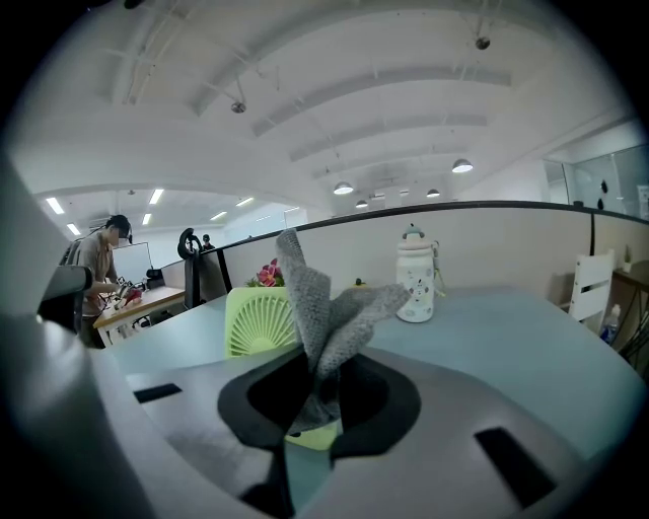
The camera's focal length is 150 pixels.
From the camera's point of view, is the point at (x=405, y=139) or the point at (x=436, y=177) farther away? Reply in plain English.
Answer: For the point at (x=436, y=177) versus the point at (x=405, y=139), the deeper object is the point at (x=436, y=177).
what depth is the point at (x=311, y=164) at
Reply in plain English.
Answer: In this image, the depth of the point at (x=311, y=164) is roughly 429 cm.
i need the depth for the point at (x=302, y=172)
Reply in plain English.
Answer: In this image, the depth of the point at (x=302, y=172) is roughly 459 cm.
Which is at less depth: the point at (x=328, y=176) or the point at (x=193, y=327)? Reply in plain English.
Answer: Of the point at (x=328, y=176) and the point at (x=193, y=327), the camera is closer to the point at (x=193, y=327).
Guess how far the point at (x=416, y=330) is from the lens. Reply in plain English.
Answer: The camera's distance to the point at (x=416, y=330) comes out to 25 cm.
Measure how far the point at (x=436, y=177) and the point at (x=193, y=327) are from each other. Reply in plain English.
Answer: The point at (x=193, y=327) lies at a distance from the point at (x=436, y=177) of about 690 cm.
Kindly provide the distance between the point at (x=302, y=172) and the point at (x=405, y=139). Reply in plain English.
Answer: Taking depth into account, the point at (x=302, y=172) and the point at (x=405, y=139) are 326 cm apart.
